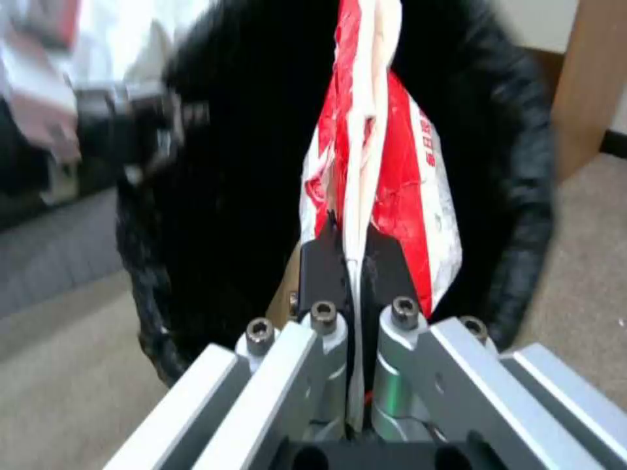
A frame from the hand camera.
What's the as-the-crow-flies distance from the surface at (579,189) to the surface at (569,153)?
=> 75 millimetres
Give an estimate of the distance between the surface at (610,349) and the surface at (583,187).
=> 409 millimetres
Is the surface at (66,418) more remote from the camera than the surface at (569,153)?
=> no
